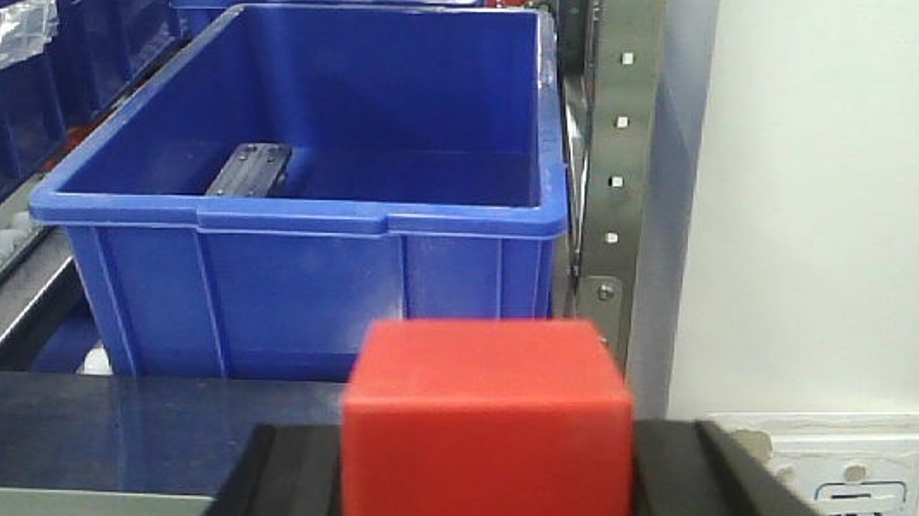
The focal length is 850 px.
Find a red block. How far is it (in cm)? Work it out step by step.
Position in the image: (488, 449)
Opposite edges: (343, 491), (630, 491)
Span in the image = 630 - 343 = 287 px
Real span ~ 3.2 cm
Distance from the camera = focal length * real span / span in the image = 850 * 3.2 / 287 = 9.5 cm
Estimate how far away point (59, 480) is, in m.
0.504
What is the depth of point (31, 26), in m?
0.786
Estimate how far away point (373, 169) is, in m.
0.929
